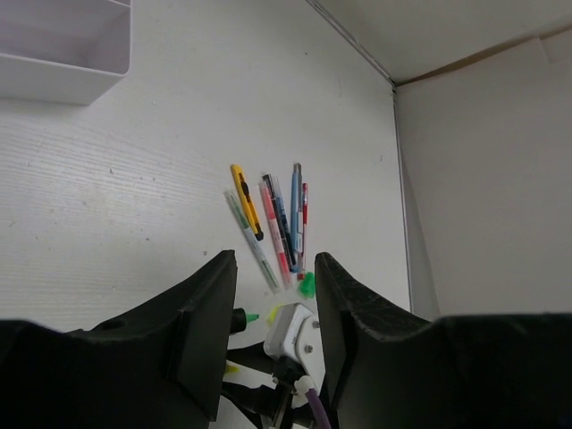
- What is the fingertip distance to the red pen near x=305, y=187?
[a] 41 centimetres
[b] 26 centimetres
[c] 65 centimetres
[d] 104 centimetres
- a
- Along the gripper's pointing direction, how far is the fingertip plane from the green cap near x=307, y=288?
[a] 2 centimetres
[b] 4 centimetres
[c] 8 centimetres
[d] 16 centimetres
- d
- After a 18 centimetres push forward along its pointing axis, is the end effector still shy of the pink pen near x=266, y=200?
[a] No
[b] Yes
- b
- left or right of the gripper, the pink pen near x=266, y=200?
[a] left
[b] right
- a
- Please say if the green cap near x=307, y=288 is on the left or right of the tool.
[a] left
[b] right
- b
